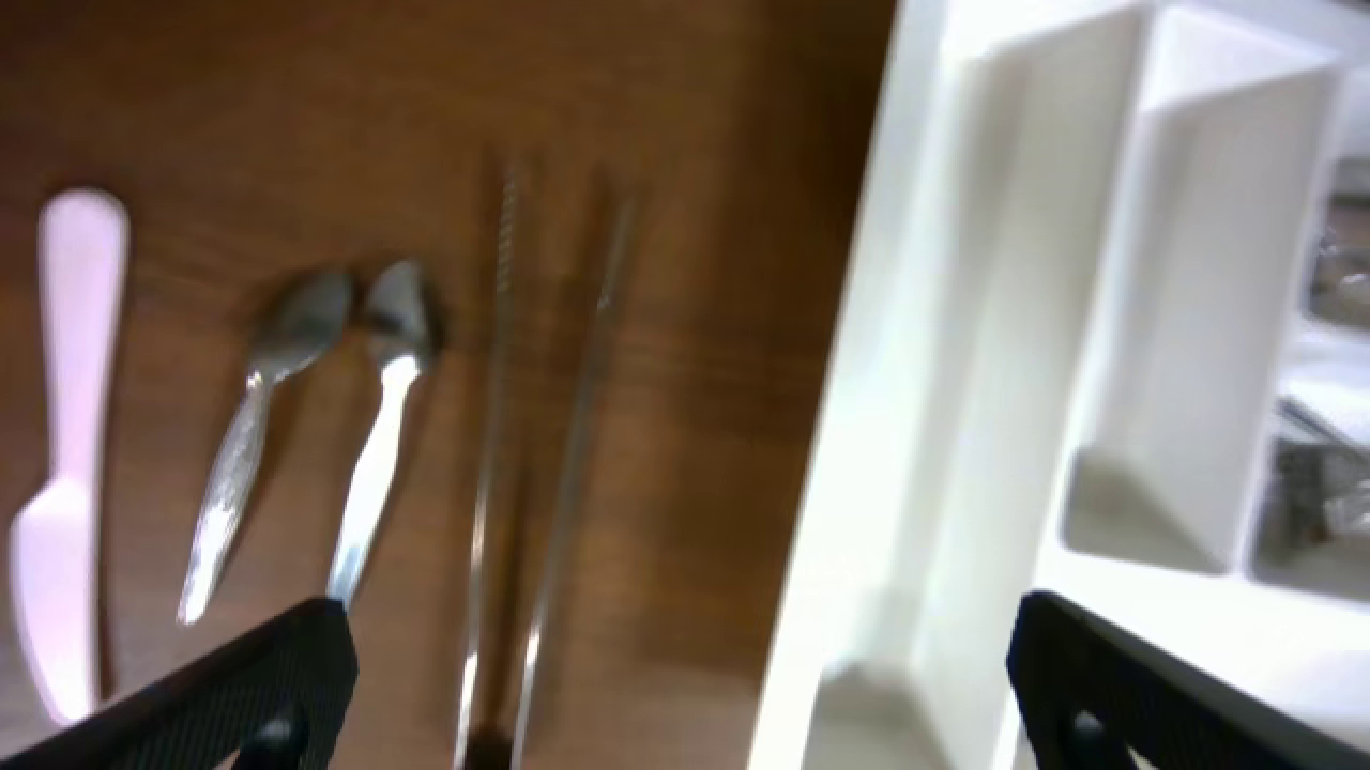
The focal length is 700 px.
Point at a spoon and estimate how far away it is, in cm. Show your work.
Position in the image: (307, 324)
Edges: (190, 555), (330, 271)
Apparent size = √((330 - 190)² + (555 - 271)²) = 317 px
Real size ≈ 10.9 cm
Depth = focal length × real size / apparent size = 700 × 10.9 / 317 = 24.1 cm
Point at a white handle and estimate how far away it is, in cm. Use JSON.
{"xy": [373, 473], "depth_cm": 24.6}
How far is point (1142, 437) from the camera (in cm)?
29.6
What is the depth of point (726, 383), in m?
0.270
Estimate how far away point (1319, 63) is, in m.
0.258
